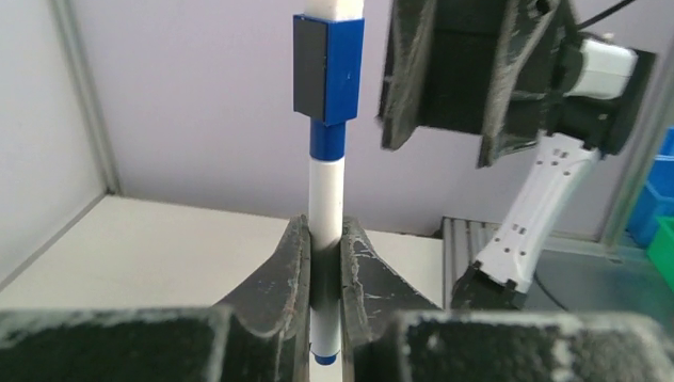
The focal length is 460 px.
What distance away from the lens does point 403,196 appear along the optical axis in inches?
35.88

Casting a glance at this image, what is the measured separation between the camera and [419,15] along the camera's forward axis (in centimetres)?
20.6

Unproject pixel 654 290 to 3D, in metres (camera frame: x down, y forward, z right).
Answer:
(0.164, 0.762, 0.523)

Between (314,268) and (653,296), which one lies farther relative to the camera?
(653,296)

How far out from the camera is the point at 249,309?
0.256 ft

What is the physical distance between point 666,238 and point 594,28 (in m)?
0.37

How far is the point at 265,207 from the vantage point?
3.234 ft

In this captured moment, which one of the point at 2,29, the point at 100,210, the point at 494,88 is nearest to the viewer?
the point at 494,88

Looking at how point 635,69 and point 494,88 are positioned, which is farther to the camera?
point 635,69

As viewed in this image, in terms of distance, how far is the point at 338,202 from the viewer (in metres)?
0.12

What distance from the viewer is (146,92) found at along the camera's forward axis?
89.0 cm

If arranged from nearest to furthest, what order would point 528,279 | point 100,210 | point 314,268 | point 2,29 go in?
point 314,268
point 528,279
point 2,29
point 100,210

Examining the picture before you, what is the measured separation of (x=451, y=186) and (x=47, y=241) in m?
0.78

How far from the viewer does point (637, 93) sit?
50.4 cm

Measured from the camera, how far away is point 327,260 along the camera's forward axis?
0.341 ft

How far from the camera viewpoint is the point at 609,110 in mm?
513

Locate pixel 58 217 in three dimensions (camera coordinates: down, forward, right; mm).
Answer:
(51, 892, -549)

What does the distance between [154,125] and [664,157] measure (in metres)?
1.04

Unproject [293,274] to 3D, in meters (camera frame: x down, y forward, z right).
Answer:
(0.017, 0.095, -0.009)

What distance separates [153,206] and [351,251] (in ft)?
3.04

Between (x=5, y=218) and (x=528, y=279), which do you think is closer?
(x=528, y=279)

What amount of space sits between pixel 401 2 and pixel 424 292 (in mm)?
611

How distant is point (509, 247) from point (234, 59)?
1.854 ft
